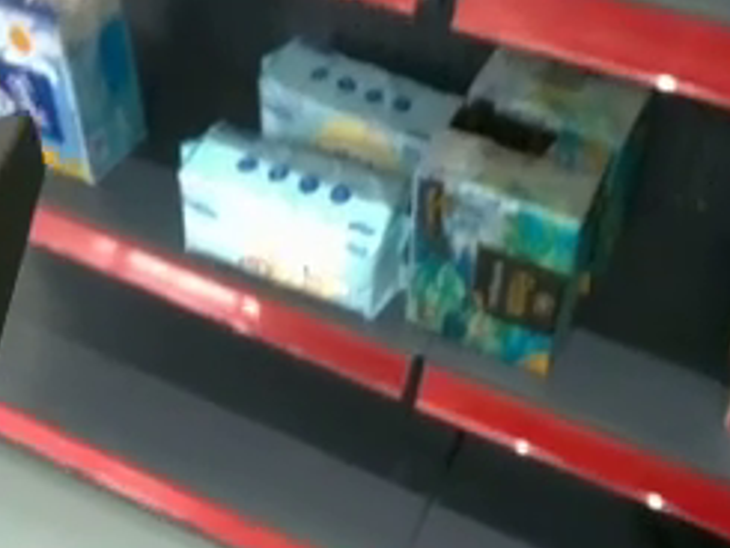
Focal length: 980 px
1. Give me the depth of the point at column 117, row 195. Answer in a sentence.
By my estimate, the point at column 117, row 195 is 95.2 cm from the camera.
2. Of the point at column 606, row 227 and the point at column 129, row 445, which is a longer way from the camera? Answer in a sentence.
Given the point at column 606, row 227 and the point at column 129, row 445, the farther one from the lens is the point at column 129, row 445.
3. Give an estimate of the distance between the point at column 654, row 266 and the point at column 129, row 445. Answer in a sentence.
A straight line from the point at column 654, row 266 to the point at column 129, row 445 would be 64.7 cm long.
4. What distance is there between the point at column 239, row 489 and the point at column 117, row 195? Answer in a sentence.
The direct distance between the point at column 239, row 489 and the point at column 117, row 195 works out to 39.8 cm.
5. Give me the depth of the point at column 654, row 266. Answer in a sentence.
From the viewpoint of this photo, the point at column 654, row 266 is 92.3 cm away.
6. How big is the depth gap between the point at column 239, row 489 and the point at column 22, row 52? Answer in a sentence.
The additional distance from the camera to the point at column 239, row 489, beyond the point at column 22, row 52, is 29.2 cm.
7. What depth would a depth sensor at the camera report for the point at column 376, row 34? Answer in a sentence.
From where the picture was taken, the point at column 376, row 34 is about 97.5 cm away.
